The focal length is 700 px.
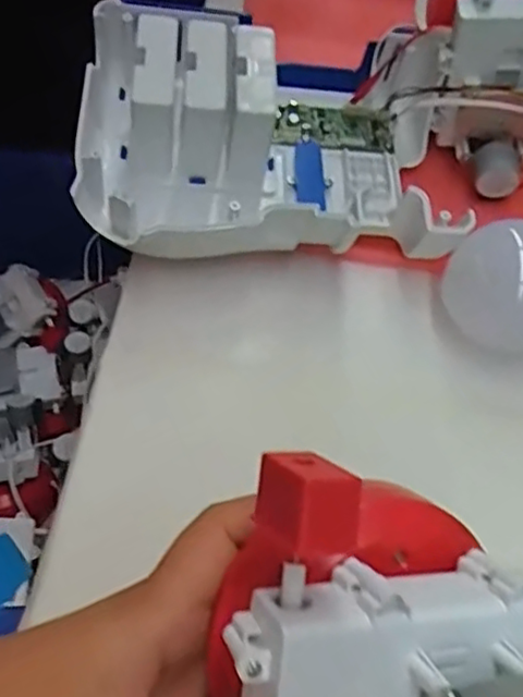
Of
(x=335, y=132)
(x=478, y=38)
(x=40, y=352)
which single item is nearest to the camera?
(x=478, y=38)

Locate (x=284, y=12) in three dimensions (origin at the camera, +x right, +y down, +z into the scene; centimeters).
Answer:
(1.6, -23.1, 47.7)

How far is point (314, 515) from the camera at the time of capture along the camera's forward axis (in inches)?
5.86

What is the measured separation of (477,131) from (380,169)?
6.0 cm

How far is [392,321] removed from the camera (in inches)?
13.44

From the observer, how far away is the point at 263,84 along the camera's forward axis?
32.2 centimetres

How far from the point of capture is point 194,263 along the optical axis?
0.332 meters

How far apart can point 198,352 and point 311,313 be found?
0.191 feet

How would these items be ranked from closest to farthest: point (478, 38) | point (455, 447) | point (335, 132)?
point (455, 447) < point (478, 38) < point (335, 132)

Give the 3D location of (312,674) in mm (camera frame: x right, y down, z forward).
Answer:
(11, 72, 157)

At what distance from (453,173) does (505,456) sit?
168mm

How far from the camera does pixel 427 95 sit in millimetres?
373

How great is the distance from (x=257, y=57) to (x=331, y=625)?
10.44 inches

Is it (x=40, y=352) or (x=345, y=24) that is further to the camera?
(x=40, y=352)

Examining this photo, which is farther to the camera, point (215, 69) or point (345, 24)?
point (345, 24)

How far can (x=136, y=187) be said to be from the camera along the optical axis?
0.356 meters

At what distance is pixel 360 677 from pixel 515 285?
20.6 centimetres

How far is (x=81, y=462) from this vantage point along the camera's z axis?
0.931 feet

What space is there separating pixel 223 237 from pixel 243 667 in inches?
8.01

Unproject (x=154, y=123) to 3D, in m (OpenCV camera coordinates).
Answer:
(-0.050, -0.104, 0.322)

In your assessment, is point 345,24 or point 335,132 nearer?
point 335,132

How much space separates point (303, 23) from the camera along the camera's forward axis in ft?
1.512

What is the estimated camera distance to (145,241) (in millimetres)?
306
